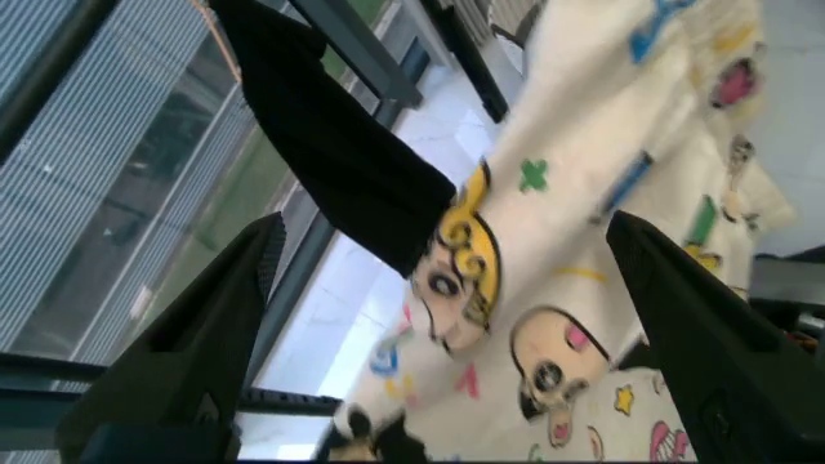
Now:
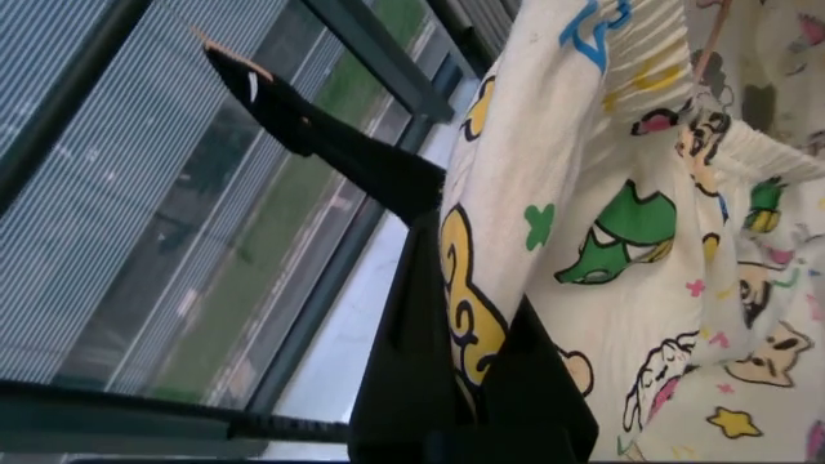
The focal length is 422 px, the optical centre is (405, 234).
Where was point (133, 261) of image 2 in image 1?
[78, 254]
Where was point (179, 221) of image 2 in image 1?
[131, 208]
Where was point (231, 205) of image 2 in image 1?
[185, 195]
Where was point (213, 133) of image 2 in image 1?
[164, 118]
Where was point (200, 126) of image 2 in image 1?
[150, 111]
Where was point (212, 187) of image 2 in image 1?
[163, 176]
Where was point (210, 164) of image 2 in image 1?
[162, 151]
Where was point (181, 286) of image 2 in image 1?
[132, 281]
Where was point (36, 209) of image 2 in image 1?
out of view
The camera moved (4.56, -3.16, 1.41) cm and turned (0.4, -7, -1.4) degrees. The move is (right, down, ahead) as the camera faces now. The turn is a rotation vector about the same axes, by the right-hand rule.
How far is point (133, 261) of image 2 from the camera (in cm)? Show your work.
In image 1: (78, 254)
Lens distortion: small
With the camera's turn undone = (78, 254) rotated by (-0.4, 7, 1.4) degrees = (153, 248)
Disparity in x = 153 - 133 = 20 px
Pixels from centre = 153 - 405 = -252 px
Depth = (focal length * move right - pixels from centre * move ahead) / disparity = (422 * 4.56 - (-252) * 1.41) / 20 = (1924.32 - (-355.32)) / 20 = 2279.64 / 20 = 114.0 cm
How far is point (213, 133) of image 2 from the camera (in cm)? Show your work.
In image 1: (164, 118)
Lens distortion: small
With the camera's turn undone = (164, 118) rotated by (-0.4, 7, 1.4) degrees = (231, 123)
Disparity in x = 231 - 213 = 18 px
Pixels from centre = 231 - 405 = -174 px
Depth = (focal length * move right - pixels from centre * move ahead) / disparity = (422 * 4.56 - (-174) * 1.41) / 18 = (1924.32 - (-245.34)) / 18 = 2169.66 / 18 = 120.5 cm
